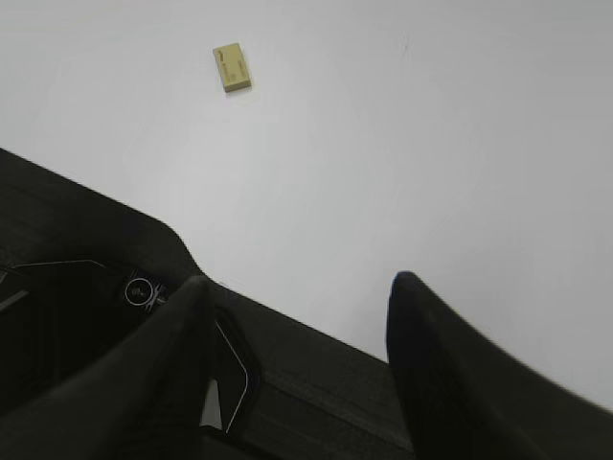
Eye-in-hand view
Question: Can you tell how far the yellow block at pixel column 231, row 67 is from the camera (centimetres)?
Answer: 36.1 centimetres

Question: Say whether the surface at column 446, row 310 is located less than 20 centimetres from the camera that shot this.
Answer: yes

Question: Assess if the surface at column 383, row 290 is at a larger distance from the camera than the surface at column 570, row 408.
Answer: yes

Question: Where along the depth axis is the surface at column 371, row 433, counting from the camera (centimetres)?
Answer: 105.8 centimetres

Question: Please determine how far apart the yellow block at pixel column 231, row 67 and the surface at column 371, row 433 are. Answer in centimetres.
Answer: 94.4 centimetres

